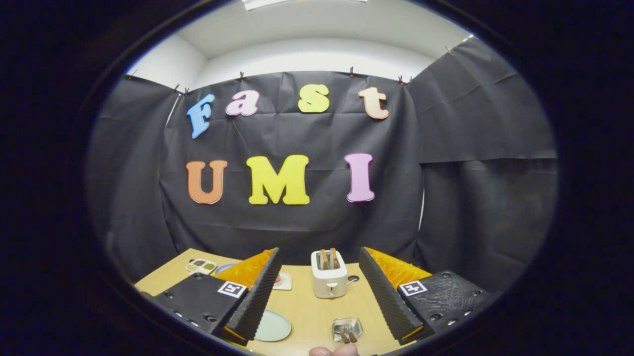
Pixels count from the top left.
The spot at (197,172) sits 80.0 cm from the camera.
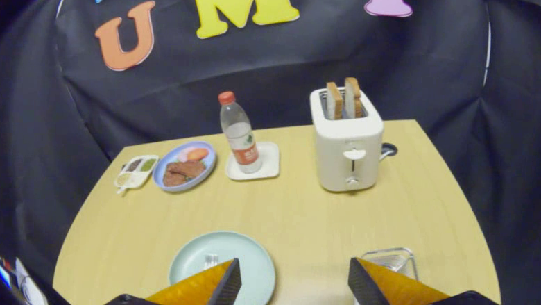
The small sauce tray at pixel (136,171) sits 64.3 cm from the camera.
